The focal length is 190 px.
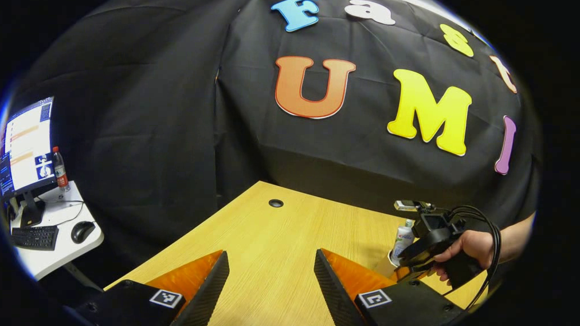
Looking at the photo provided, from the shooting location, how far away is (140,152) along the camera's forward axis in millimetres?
510

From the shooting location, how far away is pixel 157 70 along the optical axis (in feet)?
1.518

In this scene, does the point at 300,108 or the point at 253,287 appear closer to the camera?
the point at 253,287

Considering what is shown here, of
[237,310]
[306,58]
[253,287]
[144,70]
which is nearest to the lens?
[237,310]

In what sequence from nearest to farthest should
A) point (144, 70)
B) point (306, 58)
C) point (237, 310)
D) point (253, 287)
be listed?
point (237, 310), point (253, 287), point (144, 70), point (306, 58)

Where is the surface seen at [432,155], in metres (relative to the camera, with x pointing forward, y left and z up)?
(0.532, -0.534, 0.050)

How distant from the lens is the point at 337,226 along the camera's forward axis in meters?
0.529

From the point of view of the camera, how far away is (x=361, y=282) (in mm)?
83

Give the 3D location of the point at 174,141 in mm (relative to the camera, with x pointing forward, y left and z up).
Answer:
(615, 449, 110)

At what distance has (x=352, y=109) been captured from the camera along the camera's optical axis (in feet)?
2.011

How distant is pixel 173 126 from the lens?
1.962 feet

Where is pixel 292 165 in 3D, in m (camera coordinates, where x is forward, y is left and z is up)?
(0.728, -0.008, -0.012)

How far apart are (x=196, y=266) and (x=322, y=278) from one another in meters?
0.093

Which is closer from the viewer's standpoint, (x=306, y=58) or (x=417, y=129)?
(x=417, y=129)

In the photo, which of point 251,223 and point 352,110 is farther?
point 352,110

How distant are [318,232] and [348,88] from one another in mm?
566

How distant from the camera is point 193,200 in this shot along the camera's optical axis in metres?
0.748

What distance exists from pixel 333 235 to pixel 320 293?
8.68 inches

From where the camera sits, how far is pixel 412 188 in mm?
585

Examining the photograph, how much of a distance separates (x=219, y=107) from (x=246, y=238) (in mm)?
623

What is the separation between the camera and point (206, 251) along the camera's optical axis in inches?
13.27

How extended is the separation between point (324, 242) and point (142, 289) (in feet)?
1.530

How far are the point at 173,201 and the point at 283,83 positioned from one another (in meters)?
0.725
